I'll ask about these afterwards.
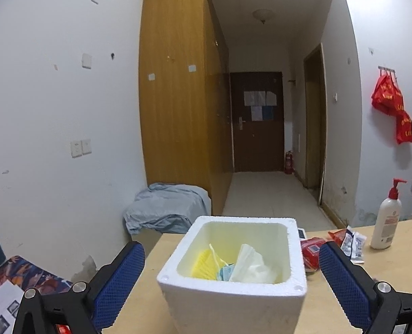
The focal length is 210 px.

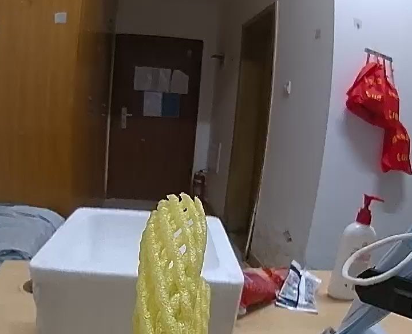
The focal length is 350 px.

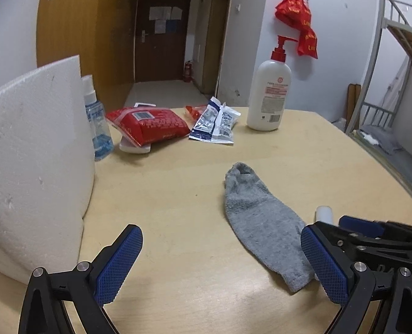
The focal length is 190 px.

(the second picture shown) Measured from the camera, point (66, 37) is 5.1 ft away.
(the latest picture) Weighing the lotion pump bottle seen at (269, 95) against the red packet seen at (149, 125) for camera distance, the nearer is the red packet.
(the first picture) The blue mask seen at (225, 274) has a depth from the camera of 1.0 ft.
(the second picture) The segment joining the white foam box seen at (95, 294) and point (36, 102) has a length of 5.1 ft.
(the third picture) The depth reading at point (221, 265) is 0.5 ft.
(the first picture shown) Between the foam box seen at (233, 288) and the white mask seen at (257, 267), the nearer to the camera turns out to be the foam box.
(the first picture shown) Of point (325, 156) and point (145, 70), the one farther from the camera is point (325, 156).
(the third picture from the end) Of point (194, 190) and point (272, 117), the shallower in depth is point (194, 190).
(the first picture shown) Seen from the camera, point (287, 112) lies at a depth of 12.4 ft.
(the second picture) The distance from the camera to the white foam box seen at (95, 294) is 0.8 ft.
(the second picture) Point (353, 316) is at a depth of 0.6 ft.
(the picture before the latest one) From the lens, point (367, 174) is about 6.1 ft away.
